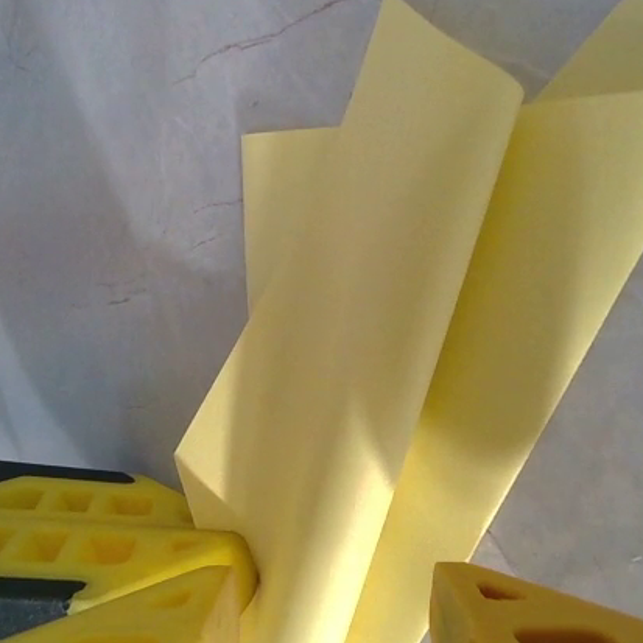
Horizontally speaking, is the creased thin yellow paper sheet at column 607, row 140 right of the tool tip? Return a boolean.
Answer:
true
How far must the jaws travel forward to reach the level of the creased thin yellow paper sheet at column 607, row 140? Report lengths in inches.
Answer:
0.5 in
